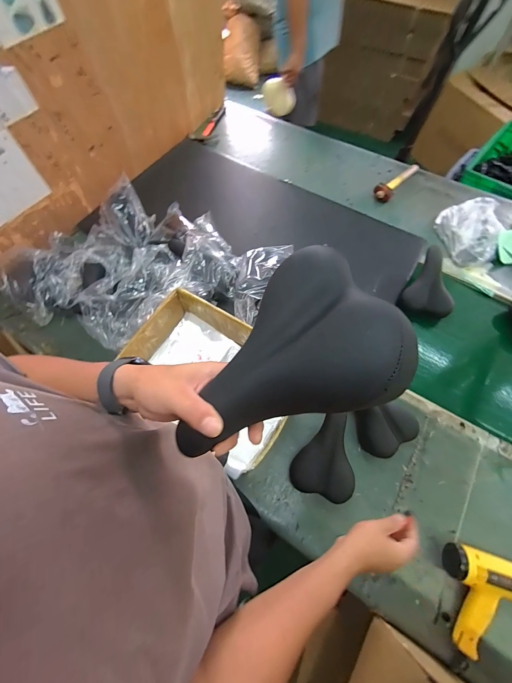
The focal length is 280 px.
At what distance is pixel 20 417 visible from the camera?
8.71 inches

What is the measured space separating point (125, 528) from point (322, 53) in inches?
90.50

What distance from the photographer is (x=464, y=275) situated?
1.038 metres

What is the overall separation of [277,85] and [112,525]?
85.62 inches

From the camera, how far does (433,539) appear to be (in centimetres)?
69.8

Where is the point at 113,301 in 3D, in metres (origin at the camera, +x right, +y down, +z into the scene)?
(-0.444, -0.124, 0.867)

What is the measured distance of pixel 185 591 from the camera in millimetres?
235

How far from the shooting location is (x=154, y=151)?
122.5 centimetres

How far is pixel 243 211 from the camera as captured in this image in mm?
1272

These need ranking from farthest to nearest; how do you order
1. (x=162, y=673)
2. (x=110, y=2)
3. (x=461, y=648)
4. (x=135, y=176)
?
1. (x=135, y=176)
2. (x=110, y=2)
3. (x=461, y=648)
4. (x=162, y=673)

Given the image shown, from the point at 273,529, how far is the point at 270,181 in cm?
127.3

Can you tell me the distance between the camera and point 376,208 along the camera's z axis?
1.205 m

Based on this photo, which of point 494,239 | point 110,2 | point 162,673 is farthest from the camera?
point 494,239

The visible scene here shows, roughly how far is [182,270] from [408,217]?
97.3 centimetres

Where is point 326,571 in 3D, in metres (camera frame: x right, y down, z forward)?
(0.105, 0.344, 0.417)

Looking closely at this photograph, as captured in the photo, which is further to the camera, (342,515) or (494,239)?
(494,239)

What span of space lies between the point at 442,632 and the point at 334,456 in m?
0.431

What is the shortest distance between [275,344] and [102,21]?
122.9cm

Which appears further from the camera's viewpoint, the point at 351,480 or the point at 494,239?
the point at 494,239

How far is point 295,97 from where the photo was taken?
166.2 centimetres

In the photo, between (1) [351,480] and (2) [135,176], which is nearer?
(1) [351,480]

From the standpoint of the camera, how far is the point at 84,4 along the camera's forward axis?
2.602ft

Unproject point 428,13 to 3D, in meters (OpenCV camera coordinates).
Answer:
(1.097, -2.081, 1.768)
